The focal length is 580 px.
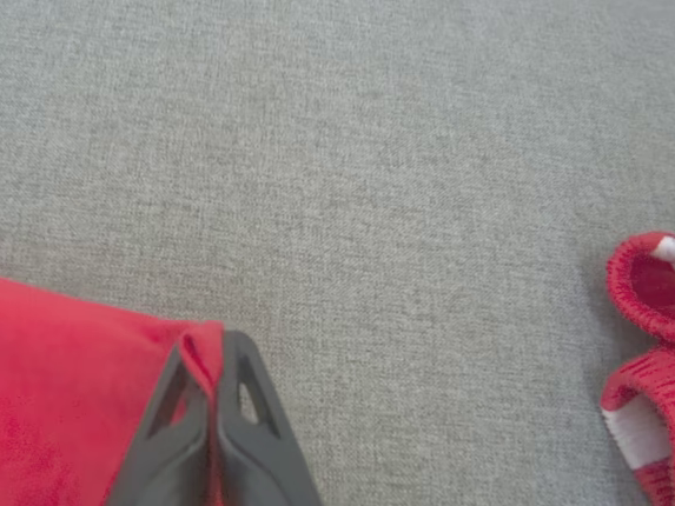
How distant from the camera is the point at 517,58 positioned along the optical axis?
0.24 m

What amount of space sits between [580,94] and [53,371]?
8.31 inches

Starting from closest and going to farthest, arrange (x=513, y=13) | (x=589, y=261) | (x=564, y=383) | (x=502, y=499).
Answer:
1. (x=502, y=499)
2. (x=564, y=383)
3. (x=589, y=261)
4. (x=513, y=13)

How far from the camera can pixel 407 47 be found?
0.750ft

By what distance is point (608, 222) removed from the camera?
0.688ft

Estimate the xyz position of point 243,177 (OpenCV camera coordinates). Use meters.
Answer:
(-0.029, -0.023, 0.177)

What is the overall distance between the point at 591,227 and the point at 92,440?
0.17 m

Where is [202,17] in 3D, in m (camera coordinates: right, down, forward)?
(-0.048, -0.082, 0.210)

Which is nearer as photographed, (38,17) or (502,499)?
(502,499)

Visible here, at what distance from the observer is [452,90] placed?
0.730 ft

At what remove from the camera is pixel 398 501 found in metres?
0.14

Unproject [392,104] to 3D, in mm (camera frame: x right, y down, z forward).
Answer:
(17, -50, 211)

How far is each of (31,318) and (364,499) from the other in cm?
9.3

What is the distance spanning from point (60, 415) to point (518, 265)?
5.47 inches

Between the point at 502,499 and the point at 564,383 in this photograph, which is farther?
the point at 564,383

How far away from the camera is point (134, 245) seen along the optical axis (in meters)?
0.15

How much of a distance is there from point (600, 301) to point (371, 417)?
8.5cm

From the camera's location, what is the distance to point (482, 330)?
173mm

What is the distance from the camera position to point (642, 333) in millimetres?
190

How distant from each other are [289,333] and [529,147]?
114 mm

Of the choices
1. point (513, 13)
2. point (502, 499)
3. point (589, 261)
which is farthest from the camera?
point (513, 13)

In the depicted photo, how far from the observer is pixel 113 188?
0.16 m

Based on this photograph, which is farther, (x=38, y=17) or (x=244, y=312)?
(x=38, y=17)
